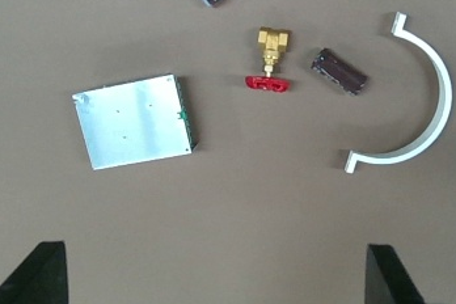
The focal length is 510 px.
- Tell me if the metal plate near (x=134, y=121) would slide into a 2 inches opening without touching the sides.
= no
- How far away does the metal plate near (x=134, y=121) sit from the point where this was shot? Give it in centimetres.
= 61.3
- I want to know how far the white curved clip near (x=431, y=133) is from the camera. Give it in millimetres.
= 595
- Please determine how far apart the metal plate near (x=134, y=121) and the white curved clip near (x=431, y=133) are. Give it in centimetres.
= 35.3
